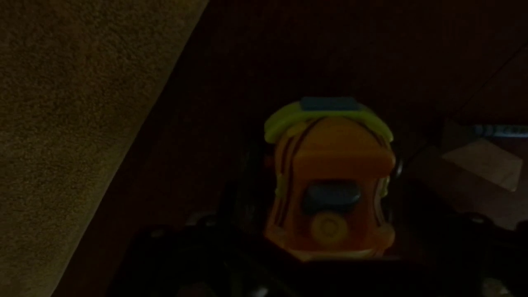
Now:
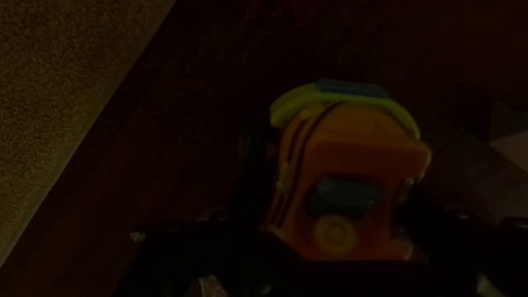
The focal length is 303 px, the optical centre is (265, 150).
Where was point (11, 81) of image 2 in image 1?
[50, 149]
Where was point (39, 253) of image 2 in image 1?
[84, 277]
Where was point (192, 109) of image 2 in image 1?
[194, 152]
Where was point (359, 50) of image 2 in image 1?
[325, 91]
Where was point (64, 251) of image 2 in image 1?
[104, 273]
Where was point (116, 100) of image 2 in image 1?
[132, 151]
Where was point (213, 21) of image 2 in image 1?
[202, 83]
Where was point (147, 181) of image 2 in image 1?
[164, 211]
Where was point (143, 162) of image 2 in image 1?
[159, 197]
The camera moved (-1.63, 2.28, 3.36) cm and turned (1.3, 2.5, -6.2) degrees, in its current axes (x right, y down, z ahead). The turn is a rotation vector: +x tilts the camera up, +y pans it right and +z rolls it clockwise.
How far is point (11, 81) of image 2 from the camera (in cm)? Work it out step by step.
In image 1: (50, 149)
Lens distortion: small
Without the rotation = (50, 149) rotated by (-1.3, -2.5, 6.2) degrees = (31, 131)
Shift in y = 131 − 81 = 50 px
Pixels from centre = 131 − 150 = -19 px
Depth = (focal length × move down − pixels from centre × move ahead) ÷ shift = (303 × 2.28 − (-19) × 3.36) ÷ 50 = (690.84 − (-63.84)) ÷ 50 = 754.68 ÷ 50 = 15.1 cm
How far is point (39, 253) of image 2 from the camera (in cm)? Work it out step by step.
In image 1: (84, 277)
Lens distortion: small
Without the rotation = (84, 277) rotated by (-1.3, -2.5, 6.2) degrees = (50, 267)
Shift in y = 267 − 253 = 14 px
Pixels from centre = 267 − 150 = 117 px
Depth = (focal length × move down − pixels from centre × move ahead) ÷ shift = (303 × 2.28 − 117 × 3.36) ÷ 14 = (690.84 − 393.12) ÷ 14 = 297.72 ÷ 14 = 21.3 cm
